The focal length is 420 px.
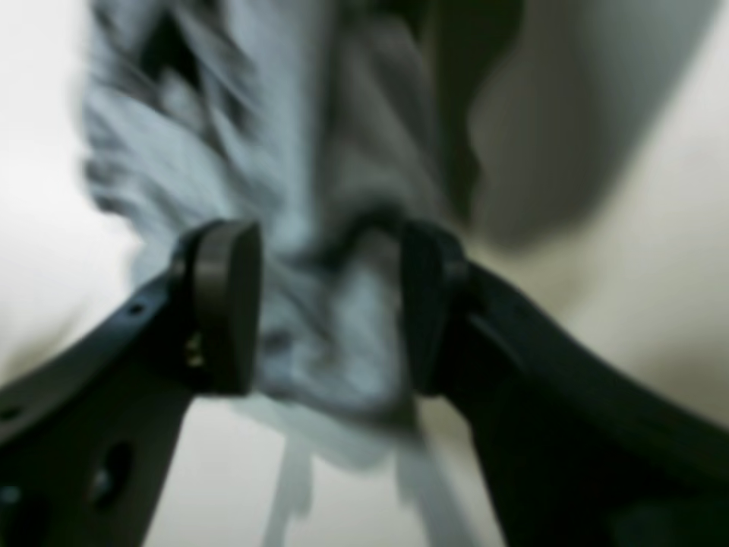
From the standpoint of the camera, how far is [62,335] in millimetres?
301

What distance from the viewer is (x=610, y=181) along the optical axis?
0.582 feet

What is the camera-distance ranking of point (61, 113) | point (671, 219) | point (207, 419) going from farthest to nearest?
point (61, 113) > point (207, 419) > point (671, 219)

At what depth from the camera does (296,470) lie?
8.35 inches

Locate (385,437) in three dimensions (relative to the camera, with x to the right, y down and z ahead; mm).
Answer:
(9, 77, 198)

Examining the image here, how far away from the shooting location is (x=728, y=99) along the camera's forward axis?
0.164m

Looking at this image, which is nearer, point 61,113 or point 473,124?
point 473,124

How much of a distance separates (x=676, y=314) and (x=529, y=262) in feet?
0.177

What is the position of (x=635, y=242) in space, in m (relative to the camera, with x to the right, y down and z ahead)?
(0.105, -0.012, 0.173)

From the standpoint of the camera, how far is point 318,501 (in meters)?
0.206

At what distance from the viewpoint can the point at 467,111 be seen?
202mm

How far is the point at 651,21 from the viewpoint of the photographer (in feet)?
0.574

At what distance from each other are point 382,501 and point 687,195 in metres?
0.178

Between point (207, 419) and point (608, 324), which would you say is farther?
point (207, 419)

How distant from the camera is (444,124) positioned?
0.206 meters

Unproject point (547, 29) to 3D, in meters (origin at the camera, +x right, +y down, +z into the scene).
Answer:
(0.080, -0.108, 0.191)

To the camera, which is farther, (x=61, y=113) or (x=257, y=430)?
(x=61, y=113)

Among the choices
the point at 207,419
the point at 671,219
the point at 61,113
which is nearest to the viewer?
the point at 671,219

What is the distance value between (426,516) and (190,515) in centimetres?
14.2

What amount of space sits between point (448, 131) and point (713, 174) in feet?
0.336

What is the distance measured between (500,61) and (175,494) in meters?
0.294

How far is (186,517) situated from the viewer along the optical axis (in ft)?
0.775

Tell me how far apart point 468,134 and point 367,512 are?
18.4cm
